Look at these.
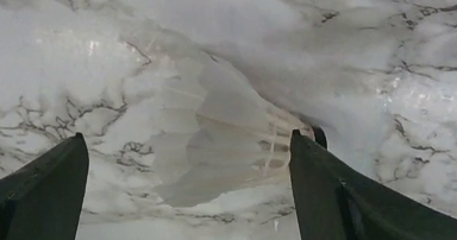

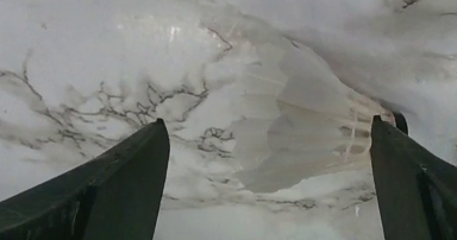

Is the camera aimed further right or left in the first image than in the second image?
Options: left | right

right

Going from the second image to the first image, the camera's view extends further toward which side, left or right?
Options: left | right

right

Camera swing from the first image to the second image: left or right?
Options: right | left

left

